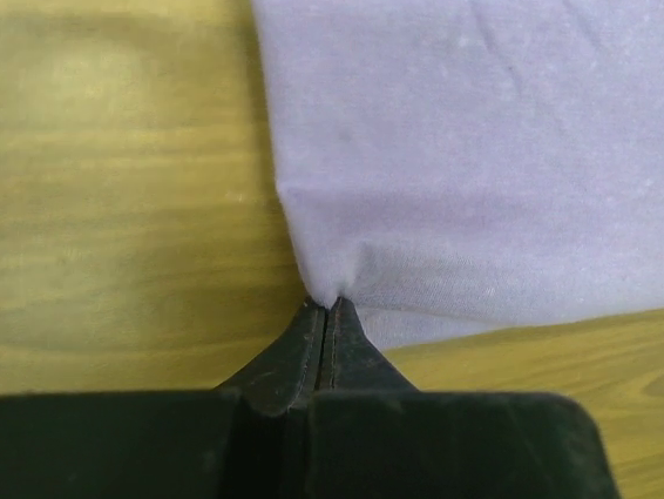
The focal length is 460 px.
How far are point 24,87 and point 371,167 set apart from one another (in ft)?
0.300

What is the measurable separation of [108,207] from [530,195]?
0.130 m

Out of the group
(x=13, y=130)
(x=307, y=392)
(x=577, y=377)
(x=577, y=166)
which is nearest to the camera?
(x=307, y=392)

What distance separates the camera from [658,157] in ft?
0.512

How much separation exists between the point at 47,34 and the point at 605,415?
0.247m

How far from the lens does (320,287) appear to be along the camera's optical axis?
141mm

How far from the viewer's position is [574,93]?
143 mm

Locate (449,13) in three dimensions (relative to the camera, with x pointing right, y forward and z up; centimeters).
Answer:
(3.3, 12.7, 6.6)

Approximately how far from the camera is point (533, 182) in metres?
0.149

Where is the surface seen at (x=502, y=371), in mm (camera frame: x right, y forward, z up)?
(68, 179, -49)

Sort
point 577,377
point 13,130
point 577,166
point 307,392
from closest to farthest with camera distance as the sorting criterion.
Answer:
point 307,392, point 13,130, point 577,166, point 577,377

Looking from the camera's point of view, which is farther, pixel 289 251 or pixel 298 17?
pixel 289 251

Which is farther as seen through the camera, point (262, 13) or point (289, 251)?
point (289, 251)

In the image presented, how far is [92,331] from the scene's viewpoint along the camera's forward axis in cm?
13.9

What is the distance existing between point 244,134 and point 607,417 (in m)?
0.199

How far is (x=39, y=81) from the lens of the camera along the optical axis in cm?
11.6

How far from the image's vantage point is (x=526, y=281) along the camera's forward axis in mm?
158

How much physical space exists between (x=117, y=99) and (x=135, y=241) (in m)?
0.039

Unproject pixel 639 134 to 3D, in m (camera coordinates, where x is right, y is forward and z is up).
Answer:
(0.105, 0.152, 0.039)

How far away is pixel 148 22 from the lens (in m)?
0.117

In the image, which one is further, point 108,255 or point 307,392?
point 108,255

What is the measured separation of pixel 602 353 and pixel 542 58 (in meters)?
0.126

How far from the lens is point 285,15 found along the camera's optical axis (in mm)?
120
